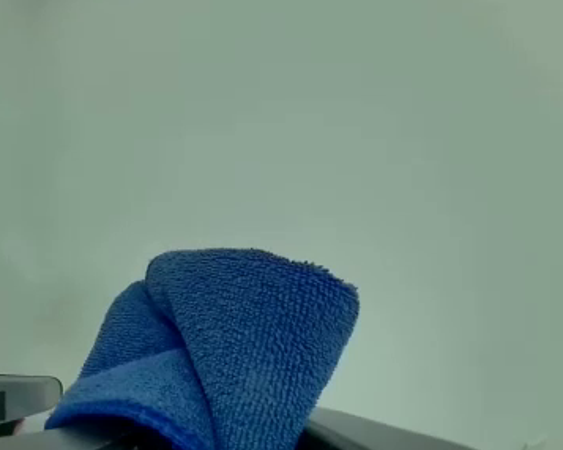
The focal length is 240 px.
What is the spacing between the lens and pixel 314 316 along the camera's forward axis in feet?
0.25

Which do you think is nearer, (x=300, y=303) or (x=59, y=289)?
(x=300, y=303)

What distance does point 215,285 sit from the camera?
0.08 meters

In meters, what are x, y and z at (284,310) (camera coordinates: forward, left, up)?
(0.074, -0.002, -0.027)

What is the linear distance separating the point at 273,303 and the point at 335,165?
1.055 feet

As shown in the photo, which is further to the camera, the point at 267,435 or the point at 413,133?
the point at 413,133

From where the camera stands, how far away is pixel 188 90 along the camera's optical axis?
38.6 centimetres

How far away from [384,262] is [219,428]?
33.9 cm

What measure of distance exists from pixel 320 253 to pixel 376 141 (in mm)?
187

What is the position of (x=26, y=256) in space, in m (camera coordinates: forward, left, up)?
(0.311, 0.501, -0.030)

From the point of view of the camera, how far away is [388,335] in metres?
0.34

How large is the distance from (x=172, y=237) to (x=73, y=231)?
20.6cm

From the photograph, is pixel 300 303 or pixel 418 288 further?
pixel 418 288

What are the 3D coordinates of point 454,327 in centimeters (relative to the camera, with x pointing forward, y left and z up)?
(33.2, -28.9, -14.7)

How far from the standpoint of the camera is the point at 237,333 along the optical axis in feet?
0.23

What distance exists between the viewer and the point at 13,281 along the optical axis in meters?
0.30

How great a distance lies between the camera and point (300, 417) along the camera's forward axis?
0.06 meters

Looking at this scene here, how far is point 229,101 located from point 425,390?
1.927 feet

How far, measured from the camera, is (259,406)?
5.8 cm

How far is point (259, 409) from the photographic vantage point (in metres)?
0.06

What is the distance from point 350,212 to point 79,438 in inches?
14.51
